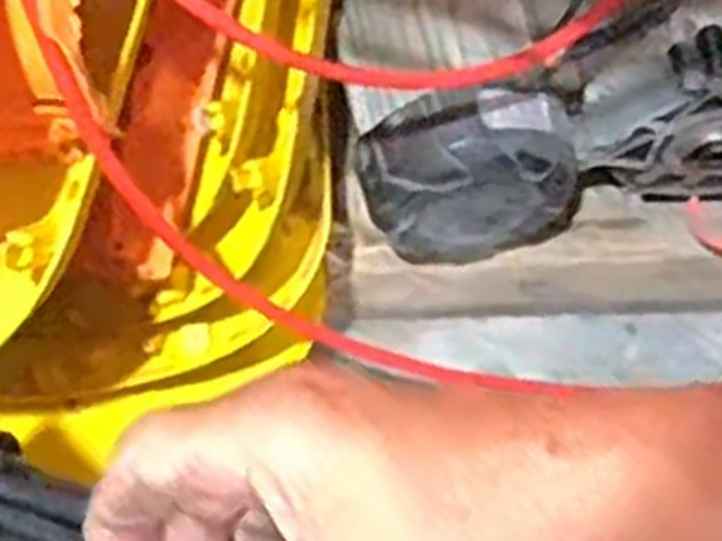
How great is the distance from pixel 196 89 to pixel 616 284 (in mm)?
322

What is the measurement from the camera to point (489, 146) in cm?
69.3

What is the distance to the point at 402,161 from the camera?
0.706m

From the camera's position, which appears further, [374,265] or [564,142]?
[374,265]

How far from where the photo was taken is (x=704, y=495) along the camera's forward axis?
30.6 centimetres

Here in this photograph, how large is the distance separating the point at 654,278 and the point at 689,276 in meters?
0.024

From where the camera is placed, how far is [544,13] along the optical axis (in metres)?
0.893

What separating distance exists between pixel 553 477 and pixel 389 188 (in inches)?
16.76

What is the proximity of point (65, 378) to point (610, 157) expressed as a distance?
0.368 meters

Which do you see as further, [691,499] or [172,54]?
[172,54]

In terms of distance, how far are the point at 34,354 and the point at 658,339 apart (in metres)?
0.435

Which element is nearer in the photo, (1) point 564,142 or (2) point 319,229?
(1) point 564,142

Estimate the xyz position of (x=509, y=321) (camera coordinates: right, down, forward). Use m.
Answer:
(0.110, 0.037, 0.903)

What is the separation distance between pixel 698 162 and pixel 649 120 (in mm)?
65

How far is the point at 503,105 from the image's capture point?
701 mm

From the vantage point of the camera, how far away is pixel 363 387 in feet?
1.024

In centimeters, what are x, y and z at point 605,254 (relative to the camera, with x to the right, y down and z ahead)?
(16.4, -1.1, 81.8)

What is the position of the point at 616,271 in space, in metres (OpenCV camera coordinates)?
(0.174, 0.001, 0.829)

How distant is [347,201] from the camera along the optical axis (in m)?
0.808

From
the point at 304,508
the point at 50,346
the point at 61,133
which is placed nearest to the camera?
the point at 304,508

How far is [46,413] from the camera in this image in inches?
30.79

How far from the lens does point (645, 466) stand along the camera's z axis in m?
0.300

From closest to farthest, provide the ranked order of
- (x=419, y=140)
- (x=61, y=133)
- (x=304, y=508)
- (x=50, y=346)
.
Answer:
(x=304, y=508) → (x=61, y=133) → (x=419, y=140) → (x=50, y=346)
